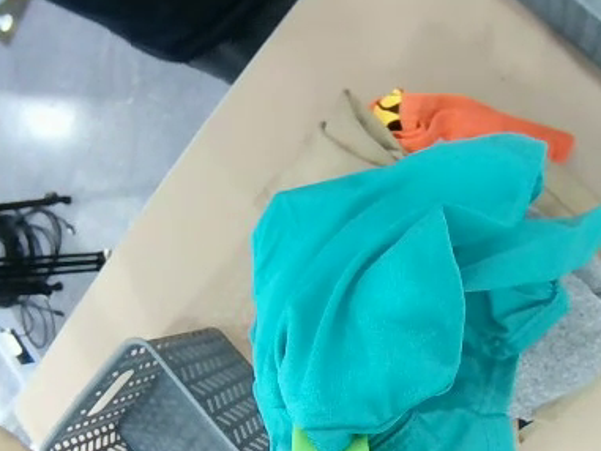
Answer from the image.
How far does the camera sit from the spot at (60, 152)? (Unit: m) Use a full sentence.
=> Looking through the camera, the spot at (60, 152) is about 1.771m away.
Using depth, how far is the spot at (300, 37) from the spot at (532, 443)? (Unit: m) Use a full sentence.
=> In the real scene, the spot at (300, 37) and the spot at (532, 443) are separated by 0.452m, point to point.
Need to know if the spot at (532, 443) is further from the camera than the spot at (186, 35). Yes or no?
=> no
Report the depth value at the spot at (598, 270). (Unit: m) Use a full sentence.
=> From where the picture was taken, the spot at (598, 270) is about 0.382m away.
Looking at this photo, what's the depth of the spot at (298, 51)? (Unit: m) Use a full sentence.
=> In camera coordinates, the spot at (298, 51) has a depth of 0.544m.
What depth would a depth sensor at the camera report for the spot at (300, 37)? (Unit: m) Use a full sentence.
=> The scene depth at the spot at (300, 37) is 0.542m.
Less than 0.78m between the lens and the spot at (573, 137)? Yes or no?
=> yes
